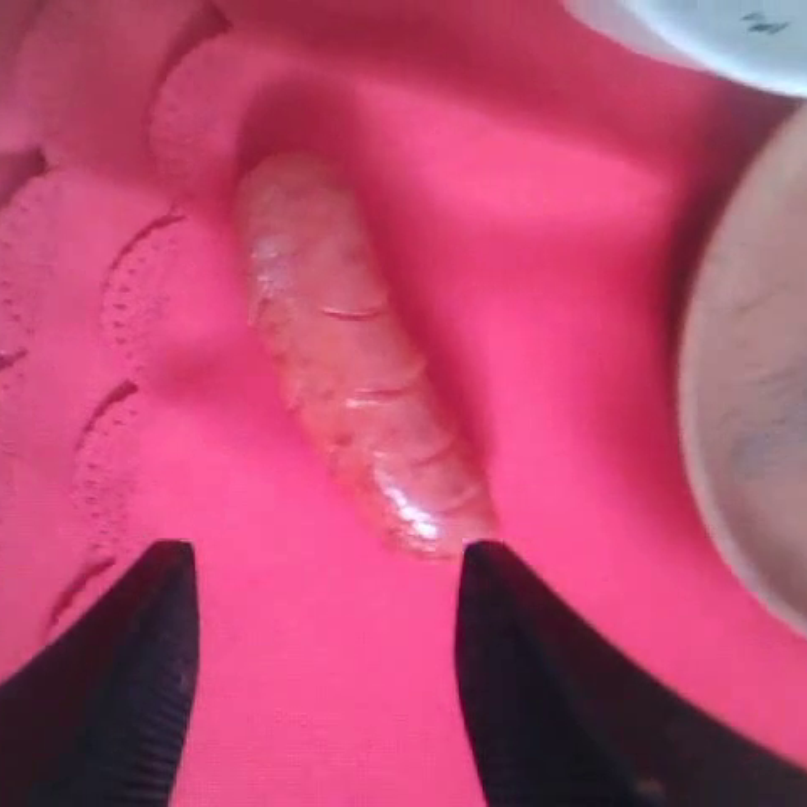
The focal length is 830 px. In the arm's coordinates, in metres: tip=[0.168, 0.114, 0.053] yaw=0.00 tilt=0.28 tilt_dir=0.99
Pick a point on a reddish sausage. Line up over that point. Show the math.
Reddish sausage: at (343, 406)
Going straight down, the gripper lands at: (279, 484)
Gap right in the image ≈ 0.010 m
Gap up in the image ≈ 0.022 m
Image right, in the arm's axes = (cos(yaw), sin(yaw)) = (cos(0.00), sin(0.00)) = (1.000, 0.000)
Image up, in the arm's axes = (-sin(yaw), cos(yaw)) = (0.000, 1.000)
Move = gap right × image right + gap up × image up = 0.010 × (1.000, 0.000) + 0.022 × (0.000, 1.000) = (0.010, 0.022) m
New position = tip + move = (0.168, 0.114) + (0.010, 0.022) = (0.178, 0.136) m
Distance to move = √(0.010² + 0.022²) = 0.024 m
Lined up already (within 0.02 m)? 0.024 ≥ 0.02, so no
